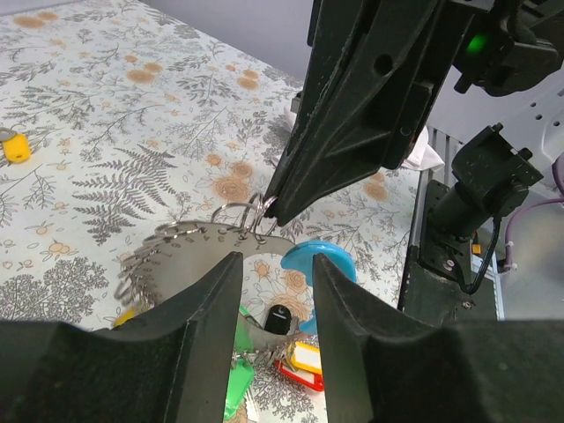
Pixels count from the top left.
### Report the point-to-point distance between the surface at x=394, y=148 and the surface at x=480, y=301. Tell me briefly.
Approximately 32.2 cm.

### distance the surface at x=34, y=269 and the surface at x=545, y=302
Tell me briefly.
Just about 59.2 cm.

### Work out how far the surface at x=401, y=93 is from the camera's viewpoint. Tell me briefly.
Roughly 16.5 cm from the viewpoint.

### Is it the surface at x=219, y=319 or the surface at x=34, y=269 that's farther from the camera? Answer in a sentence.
The surface at x=34, y=269 is further away.

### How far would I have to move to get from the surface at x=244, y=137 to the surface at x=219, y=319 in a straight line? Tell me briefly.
About 43.3 cm.

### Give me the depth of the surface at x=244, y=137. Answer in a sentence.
That's 50.2 cm.

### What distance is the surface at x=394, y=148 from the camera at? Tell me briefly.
Depth: 18.8 cm.

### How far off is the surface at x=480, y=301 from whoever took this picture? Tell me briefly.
Approximately 41.5 cm.

